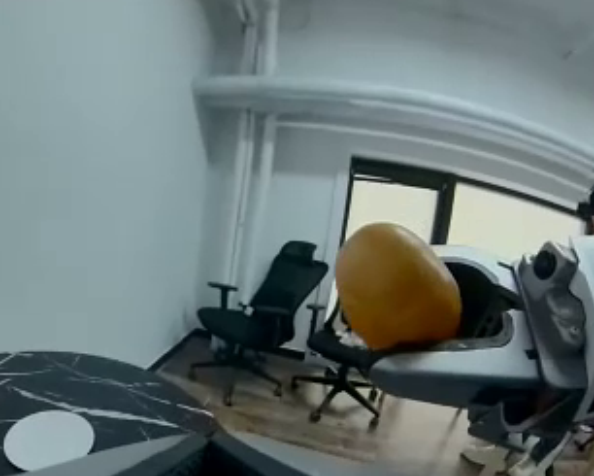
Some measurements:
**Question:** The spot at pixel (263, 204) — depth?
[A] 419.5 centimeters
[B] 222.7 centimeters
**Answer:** B

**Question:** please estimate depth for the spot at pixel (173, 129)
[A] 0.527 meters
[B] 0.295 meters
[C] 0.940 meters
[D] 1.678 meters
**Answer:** D

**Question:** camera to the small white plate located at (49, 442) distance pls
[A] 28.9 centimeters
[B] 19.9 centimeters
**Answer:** A

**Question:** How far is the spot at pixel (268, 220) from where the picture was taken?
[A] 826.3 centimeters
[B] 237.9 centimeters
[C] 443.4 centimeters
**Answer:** B

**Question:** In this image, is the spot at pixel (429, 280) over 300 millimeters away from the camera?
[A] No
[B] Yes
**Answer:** A

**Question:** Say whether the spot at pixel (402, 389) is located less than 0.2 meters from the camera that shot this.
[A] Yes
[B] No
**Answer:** A

